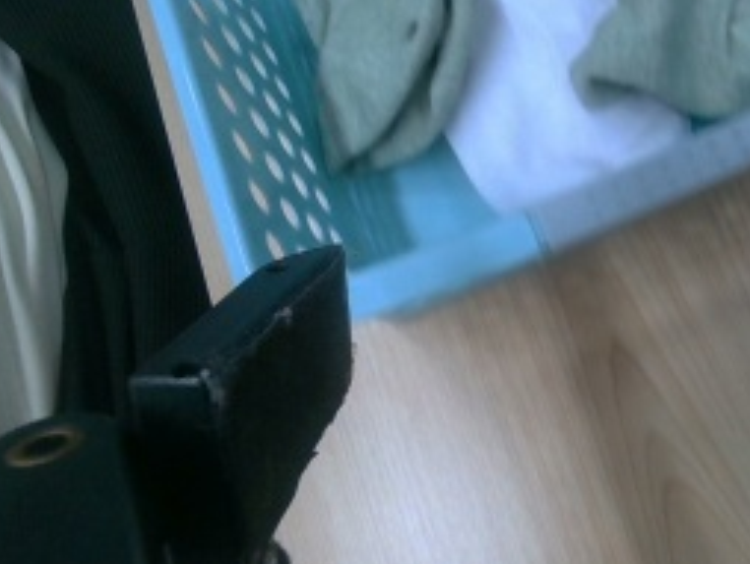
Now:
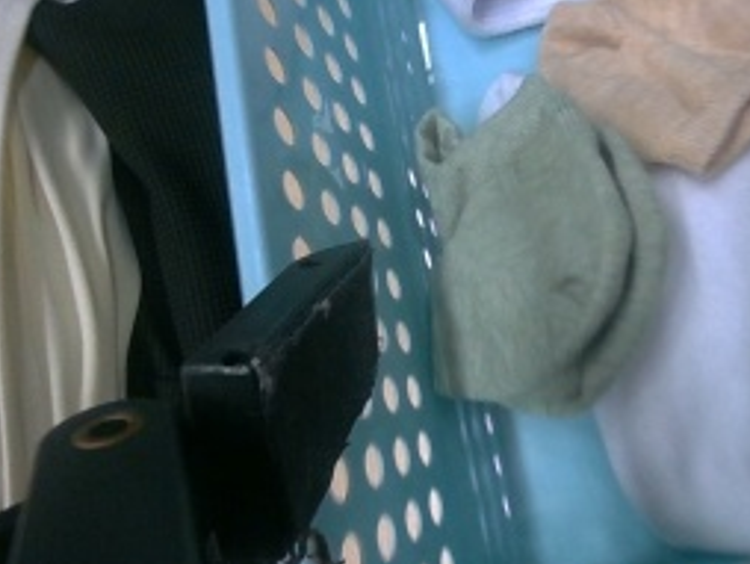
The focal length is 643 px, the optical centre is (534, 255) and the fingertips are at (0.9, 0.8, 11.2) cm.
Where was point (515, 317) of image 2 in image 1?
[378, 75]
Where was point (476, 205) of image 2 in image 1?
[338, 7]
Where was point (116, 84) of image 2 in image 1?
[23, 11]
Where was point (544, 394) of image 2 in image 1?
[410, 134]
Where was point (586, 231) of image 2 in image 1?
out of view
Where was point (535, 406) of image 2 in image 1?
[405, 149]
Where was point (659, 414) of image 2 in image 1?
[495, 126]
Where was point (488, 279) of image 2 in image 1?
[355, 58]
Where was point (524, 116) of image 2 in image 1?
out of view
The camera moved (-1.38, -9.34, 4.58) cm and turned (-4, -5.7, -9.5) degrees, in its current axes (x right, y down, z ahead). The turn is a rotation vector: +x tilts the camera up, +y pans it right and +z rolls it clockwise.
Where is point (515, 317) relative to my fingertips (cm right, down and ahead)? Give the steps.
Match in image 1: (378, 75)
Lens distortion: small
Corrected for the turn = (378, 75) rotated by (4, 5.7, 9.5) degrees = (477, 11)
Shift in y = 11 - 317 = -306 px
Pixels from centre = 11 - 255 = -244 px
Depth = (focal length · move down - pixels from centre · move ahead) / shift = (643 · (-9.34) - (-244) · 4.58) / (-306) = (-6005.62 - (-1117.52)) / (-306) = -4888.1 / (-306) = 16.0 cm
Right of the camera = (x - centre x) · depth / focal length = (515 - 534) · 16.0 / 643 = -0.5 cm
Down from the camera = (y - centre y) · depth / focal length = (317 - 255) · 16.0 / 643 = 1.5 cm
Offset = (right, down, depth) - fingertips = (-0.5, 1.5, 16.0) - (0.9, 0.8, 11.2) = (-1.4, 0.7, 4.8) cm
Between the fingers? no
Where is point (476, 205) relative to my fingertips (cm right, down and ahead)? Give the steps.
Match in image 1: (338, 7)
Lens distortion: small
Corrected for the turn = (338, 7) rotated by (4, 5.7, 9.5) degrees = (448, -64)
Shift in y = -64 - 205 = -269 px
Pixels from centre = -64 - 255 = -319 px
Depth = (focal length · move down - pixels from centre · move ahead) / shift = (643 · (-9.34) - (-319) · 4.58) / (-269) = (-6005.62 - (-1461.02)) / (-269) = -4544.6 / (-269) = 16.9 cm
Right of the camera = (x - centre x) · depth / focal length = (476 - 534) · 16.9 / 643 = -1.5 cm
Down from the camera = (y - centre y) · depth / focal length = (205 - 255) · 16.9 / 643 = -1.3 cm
Offset = (right, down, depth) - fingertips = (-1.5, -1.3, 16.9) - (0.9, 0.8, 11.2) = (-2.4, -2.1, 5.7) cm
Between the fingers? no
